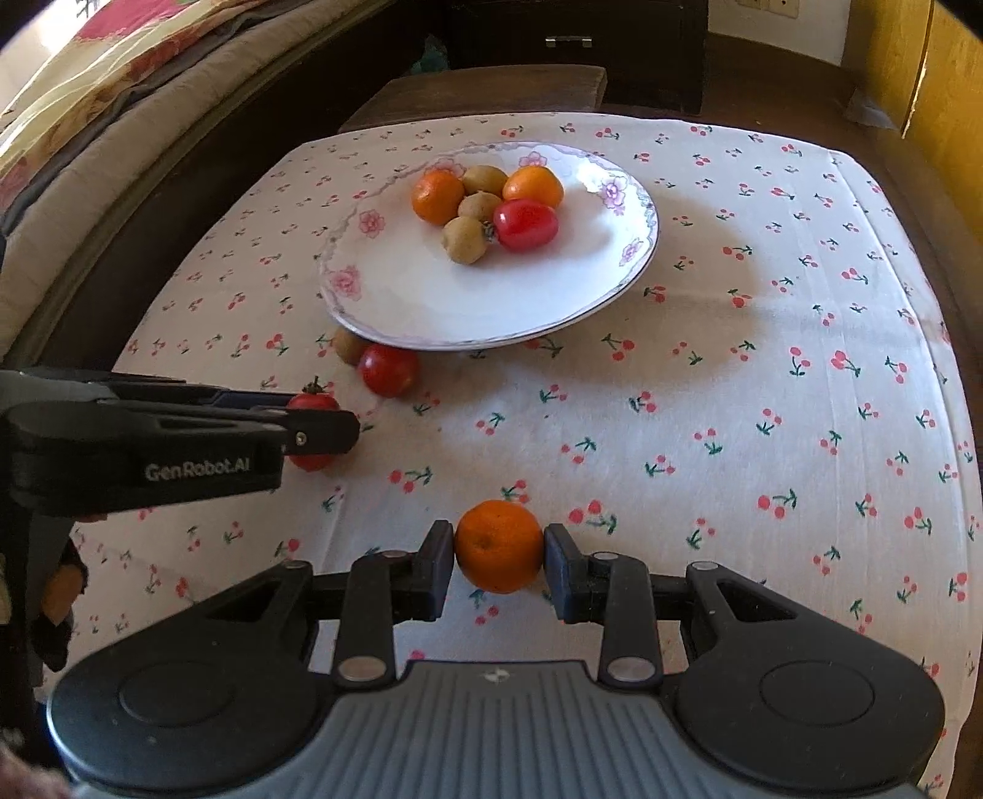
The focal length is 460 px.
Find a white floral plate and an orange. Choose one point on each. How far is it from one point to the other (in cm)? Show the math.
White floral plate: at (430, 308), depth ≈ 23.6 cm
Orange: at (499, 546), depth ≈ 13.1 cm
Gap across the image ≈ 10.4 cm
Depth gap = 23.6 - 13.1 = 10.5 cm
Total distance = √(gap across the image² + depth gap²) = √(10.4² + 10.5²) = 14.8 cm
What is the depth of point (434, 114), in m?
0.38
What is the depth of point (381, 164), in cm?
34.6
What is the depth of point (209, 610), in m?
0.06
